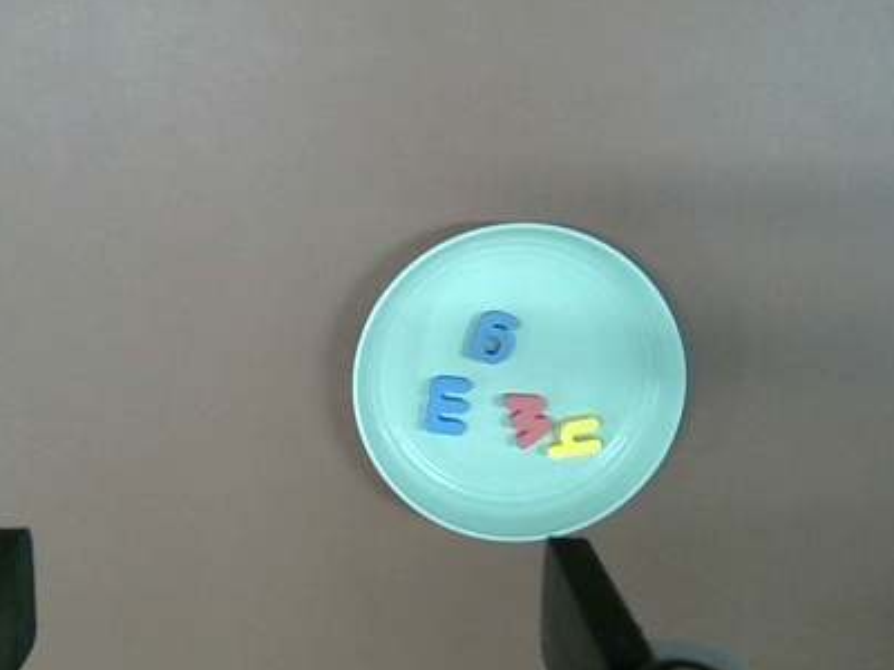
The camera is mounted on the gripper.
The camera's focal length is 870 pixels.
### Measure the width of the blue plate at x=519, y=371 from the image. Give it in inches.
7.8 in

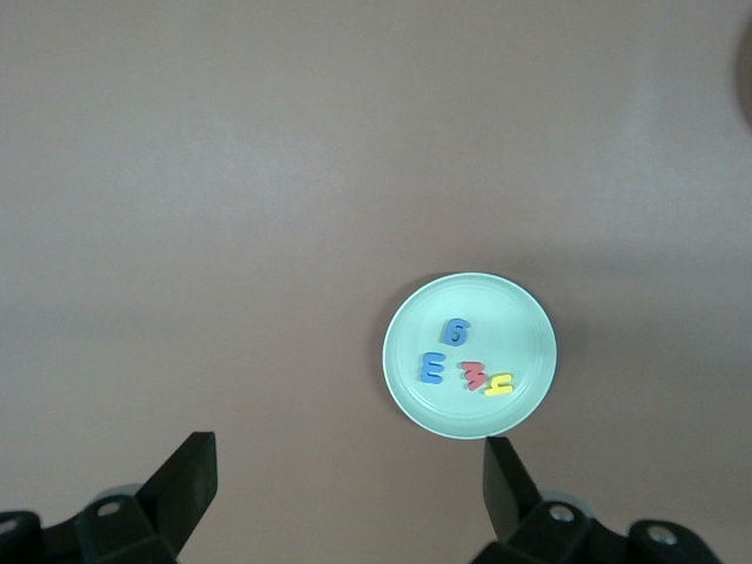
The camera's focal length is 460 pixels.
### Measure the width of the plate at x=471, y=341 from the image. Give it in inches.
7.8 in

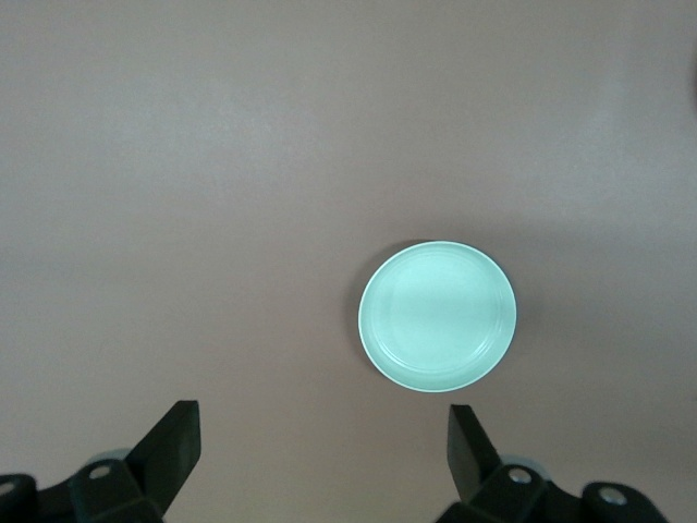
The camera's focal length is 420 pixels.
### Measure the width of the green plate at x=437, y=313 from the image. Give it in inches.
7.8 in

